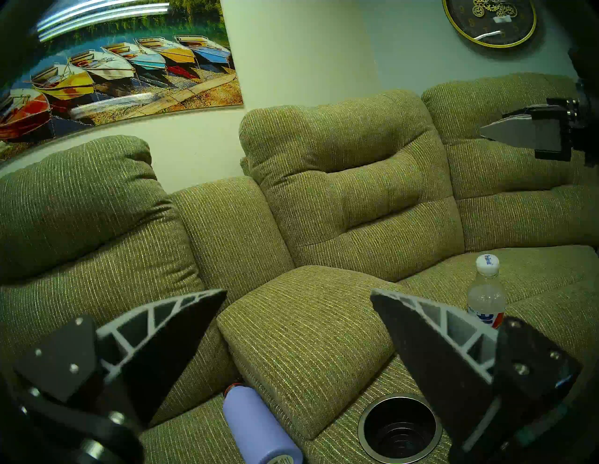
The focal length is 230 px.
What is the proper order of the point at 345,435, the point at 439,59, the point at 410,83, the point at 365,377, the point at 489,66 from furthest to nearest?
1. the point at 410,83
2. the point at 439,59
3. the point at 489,66
4. the point at 365,377
5. the point at 345,435

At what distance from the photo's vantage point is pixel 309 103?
120.6 cm

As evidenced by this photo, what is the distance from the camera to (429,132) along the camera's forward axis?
78.6 cm

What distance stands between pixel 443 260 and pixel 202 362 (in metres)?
0.803

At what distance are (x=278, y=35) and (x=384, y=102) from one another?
75.1 centimetres

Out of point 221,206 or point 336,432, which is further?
point 221,206

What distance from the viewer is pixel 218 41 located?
89.7 centimetres

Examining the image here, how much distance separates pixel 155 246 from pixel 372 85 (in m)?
1.681

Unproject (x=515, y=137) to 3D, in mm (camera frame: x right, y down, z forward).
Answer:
(180, -77, 152)

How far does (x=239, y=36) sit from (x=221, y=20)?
0.116m

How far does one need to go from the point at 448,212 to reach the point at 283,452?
0.831m

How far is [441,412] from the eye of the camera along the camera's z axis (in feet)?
0.200

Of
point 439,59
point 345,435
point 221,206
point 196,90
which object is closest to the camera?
point 345,435

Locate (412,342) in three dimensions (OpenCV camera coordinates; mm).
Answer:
(42, 41, 78)

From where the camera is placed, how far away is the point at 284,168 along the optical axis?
0.700 m

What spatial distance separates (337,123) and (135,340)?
30.89 inches

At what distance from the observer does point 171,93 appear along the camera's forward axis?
82.2cm

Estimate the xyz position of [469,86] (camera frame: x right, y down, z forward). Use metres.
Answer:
(0.657, -0.555, 0.731)

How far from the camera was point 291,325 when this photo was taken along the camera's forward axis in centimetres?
38.0

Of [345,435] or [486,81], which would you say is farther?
[486,81]

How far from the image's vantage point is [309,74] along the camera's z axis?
3.914 ft

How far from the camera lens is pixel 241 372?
43.0 cm

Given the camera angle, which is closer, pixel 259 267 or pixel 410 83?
pixel 259 267
